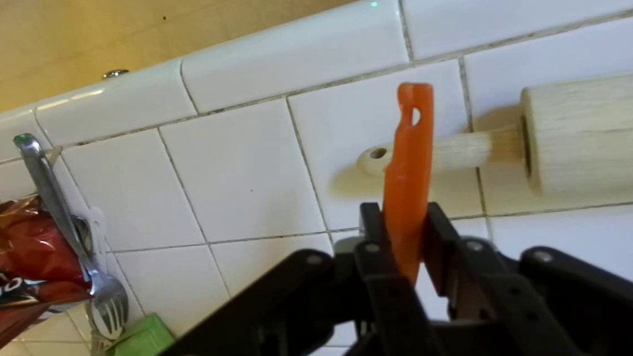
distance from camera to the spot at pixel (x=41, y=277)? Roughly is fine. -> 39cm.
Which is farther away in this picture, the spot at pixel (x=33, y=96) or the spot at pixel (x=125, y=334)? -> The spot at pixel (x=33, y=96).
Quick one: the orange-handled spatula located at (x=410, y=171) or the spot at pixel (x=294, y=109), which is farther out from the camera? -> The spot at pixel (x=294, y=109).
Depth check: is the spot at pixel (x=346, y=257) in front of the spot at pixel (x=231, y=151) from the camera's point of view? Answer yes or no. -> Yes.
